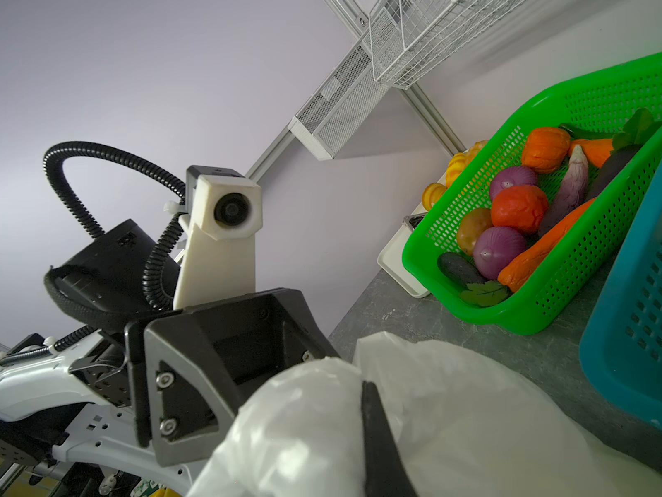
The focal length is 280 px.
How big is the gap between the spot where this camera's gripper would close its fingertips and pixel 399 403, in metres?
0.02

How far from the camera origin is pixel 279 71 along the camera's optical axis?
2.122ft

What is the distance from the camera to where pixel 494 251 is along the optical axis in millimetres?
362

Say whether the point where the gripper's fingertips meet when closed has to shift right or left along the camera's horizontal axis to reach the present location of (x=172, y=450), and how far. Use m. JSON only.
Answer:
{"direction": "left", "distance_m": 0.082}

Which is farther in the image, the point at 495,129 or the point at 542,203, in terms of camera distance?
the point at 495,129

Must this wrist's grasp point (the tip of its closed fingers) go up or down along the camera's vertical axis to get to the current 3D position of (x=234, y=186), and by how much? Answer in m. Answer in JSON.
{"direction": "up", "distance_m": 0.081}

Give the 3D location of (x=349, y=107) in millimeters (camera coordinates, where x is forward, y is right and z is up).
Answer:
(535, 39, 259)

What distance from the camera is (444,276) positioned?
0.46m

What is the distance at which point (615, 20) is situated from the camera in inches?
11.99

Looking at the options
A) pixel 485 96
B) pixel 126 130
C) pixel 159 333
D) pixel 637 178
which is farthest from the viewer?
pixel 126 130

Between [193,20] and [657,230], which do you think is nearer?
[657,230]

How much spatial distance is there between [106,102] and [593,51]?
0.85 m

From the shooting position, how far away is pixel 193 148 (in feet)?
2.12

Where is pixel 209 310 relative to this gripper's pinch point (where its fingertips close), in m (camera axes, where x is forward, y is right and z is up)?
(0.073, -0.076, 0.015)

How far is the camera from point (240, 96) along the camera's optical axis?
643 millimetres

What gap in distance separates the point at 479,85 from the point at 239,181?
58.4 cm

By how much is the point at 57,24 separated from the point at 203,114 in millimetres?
272

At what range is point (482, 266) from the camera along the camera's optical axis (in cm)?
38.1

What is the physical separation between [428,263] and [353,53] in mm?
495

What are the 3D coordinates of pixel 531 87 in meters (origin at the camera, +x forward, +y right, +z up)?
(0.453, 0.356, 0.267)

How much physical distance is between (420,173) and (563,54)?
0.39 meters

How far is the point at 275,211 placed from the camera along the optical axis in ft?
2.29

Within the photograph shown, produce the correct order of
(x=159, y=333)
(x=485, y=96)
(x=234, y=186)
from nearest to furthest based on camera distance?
(x=159, y=333)
(x=234, y=186)
(x=485, y=96)

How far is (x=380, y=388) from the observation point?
99 millimetres

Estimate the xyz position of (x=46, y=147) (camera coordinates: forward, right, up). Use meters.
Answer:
(0.598, -0.555, 0.188)

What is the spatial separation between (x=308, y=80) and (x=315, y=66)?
0.117 feet

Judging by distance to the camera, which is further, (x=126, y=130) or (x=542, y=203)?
(x=126, y=130)
